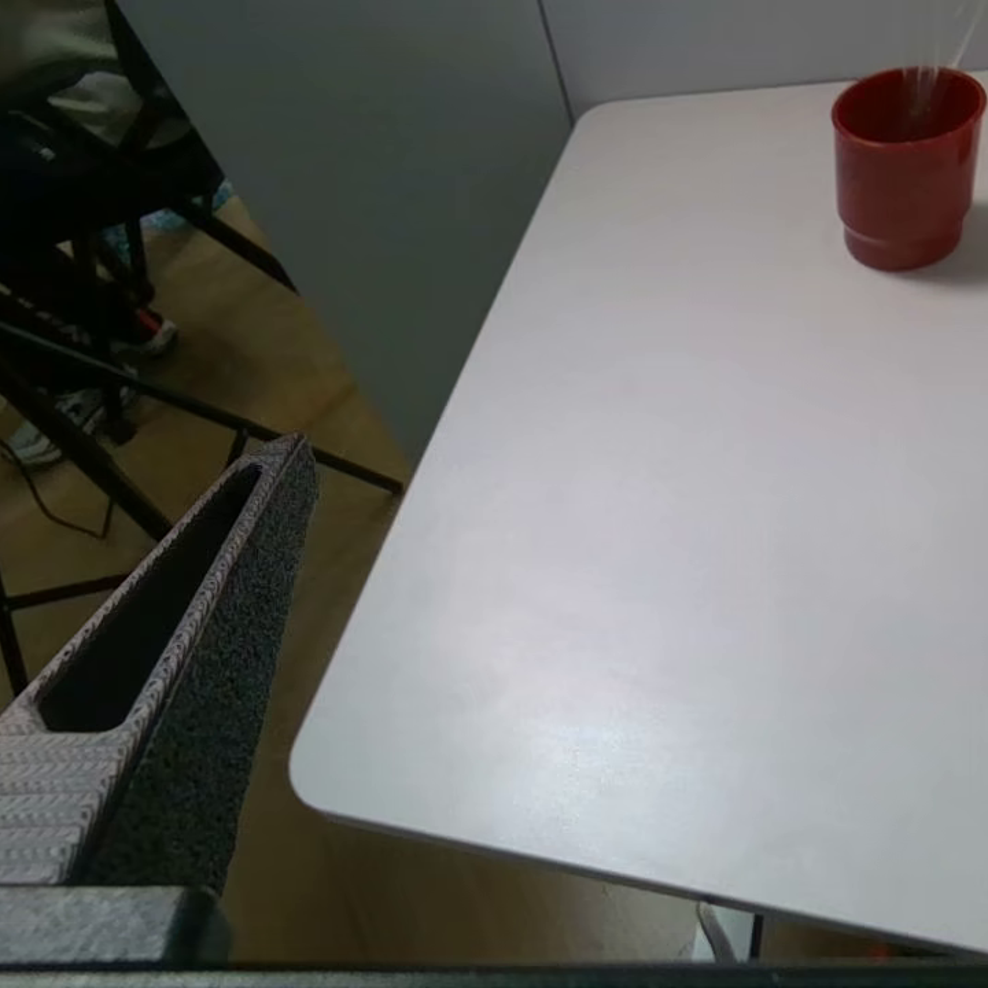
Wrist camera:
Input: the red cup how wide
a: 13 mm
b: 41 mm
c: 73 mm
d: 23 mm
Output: c: 73 mm
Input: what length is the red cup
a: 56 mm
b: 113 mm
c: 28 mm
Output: b: 113 mm
